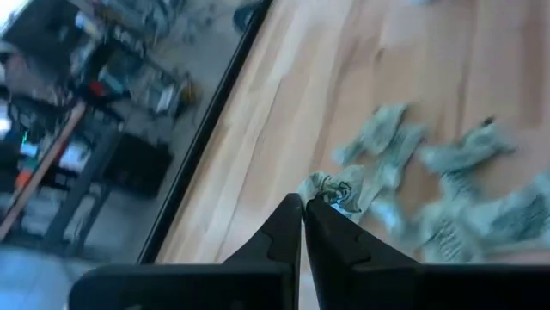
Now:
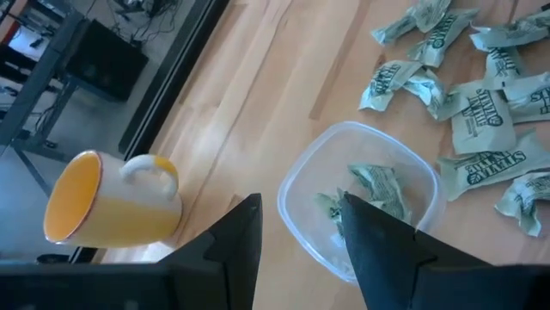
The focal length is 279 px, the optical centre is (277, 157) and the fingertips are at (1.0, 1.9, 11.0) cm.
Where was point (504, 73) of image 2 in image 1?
[460, 198]
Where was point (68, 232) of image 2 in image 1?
out of view
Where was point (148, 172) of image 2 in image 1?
out of view
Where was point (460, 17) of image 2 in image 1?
[408, 136]
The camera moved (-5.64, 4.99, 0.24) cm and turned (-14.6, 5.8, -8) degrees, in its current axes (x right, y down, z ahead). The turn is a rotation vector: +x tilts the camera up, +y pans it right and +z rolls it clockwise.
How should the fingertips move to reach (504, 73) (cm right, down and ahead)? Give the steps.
Match in image 1: (460, 198)
Lens distortion: small
Corrected for the turn = (460, 198) rotated by (14.6, -5.8, 8) degrees = (418, 148)
Parallax in x = 418 - 504 = -86 px
Pixels from centre = 418 - 277 = 141 px
Depth = (focal length * move right - pixels from centre * move ahead) / parallax = (279 * (-5.64) - 141 * 0.24) / (-86) = (-1573.56 - 33.84) / (-86) = -1607.4 / (-86) = 18.7 cm
Right of the camera ~ 15.4 cm
Down from the camera ~ -5.7 cm
Offset = (right, down, depth) - fingertips = (15.4, -5.7, 18.7) - (1.0, 1.9, 11.0) = (14.4, -7.6, 7.7) cm
Between the fingers? no
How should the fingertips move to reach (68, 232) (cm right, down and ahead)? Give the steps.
Match in image 1: out of view, so can't triangulate
Depth by eye ~ 24.3 cm
Right of the camera ~ -18.5 cm
Down from the camera ~ 6.6 cm
Offset = (right, down, depth) - fingertips = (-18.5, 6.6, 24.3) - (1.0, 1.9, 11.0) = (-19.5, 4.7, 13.3) cm
Between the fingers? no
